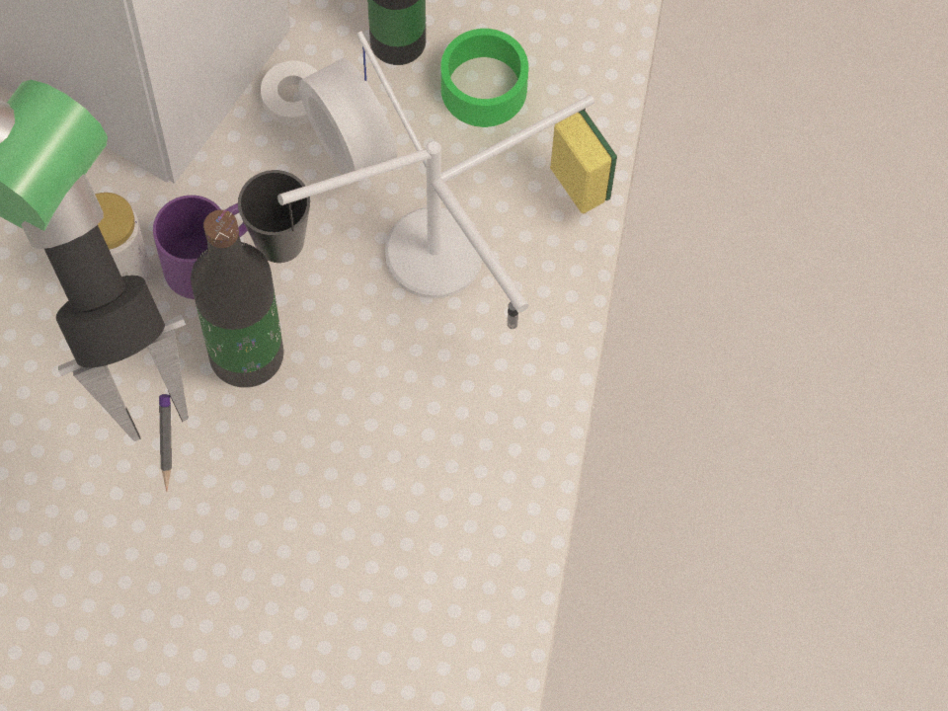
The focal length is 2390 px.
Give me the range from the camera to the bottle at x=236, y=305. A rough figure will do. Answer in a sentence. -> The z-distance from the camera to the bottle at x=236, y=305 is 7 ft.
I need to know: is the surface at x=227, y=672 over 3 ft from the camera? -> Yes.
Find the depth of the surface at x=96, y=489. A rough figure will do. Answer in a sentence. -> Measured from the camera, the surface at x=96, y=489 is 8 ft away.
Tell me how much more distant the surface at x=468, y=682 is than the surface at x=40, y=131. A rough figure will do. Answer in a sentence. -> The range offset of the surface at x=468, y=682 beyond the surface at x=40, y=131 is 1 ft.
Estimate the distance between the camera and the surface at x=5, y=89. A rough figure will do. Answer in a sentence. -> The estimated depth of the surface at x=5, y=89 from the camera is 8 ft.
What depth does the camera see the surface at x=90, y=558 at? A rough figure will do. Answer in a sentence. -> The surface at x=90, y=558 has a depth from the camera of 8 ft.
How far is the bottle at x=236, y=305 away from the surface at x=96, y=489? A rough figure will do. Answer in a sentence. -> The 3D distance between the bottle at x=236, y=305 and the surface at x=96, y=489 comes to 1 ft.
